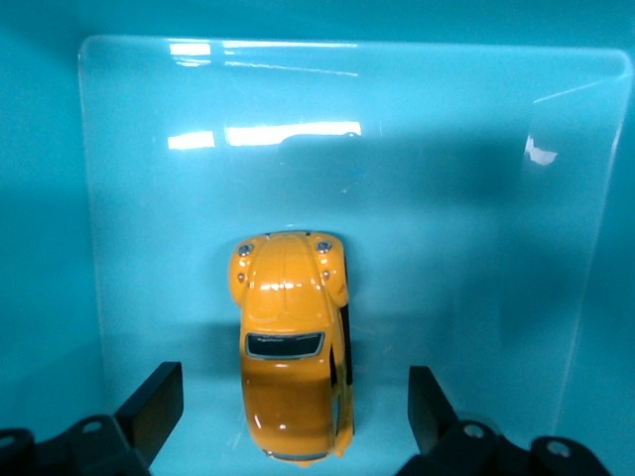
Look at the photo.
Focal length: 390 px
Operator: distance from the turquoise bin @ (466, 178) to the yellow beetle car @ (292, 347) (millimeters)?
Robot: 98 mm
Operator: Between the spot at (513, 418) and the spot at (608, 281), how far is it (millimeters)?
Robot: 77 mm
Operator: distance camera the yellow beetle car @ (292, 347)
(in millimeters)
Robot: 146 mm
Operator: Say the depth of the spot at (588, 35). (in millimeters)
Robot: 135 mm
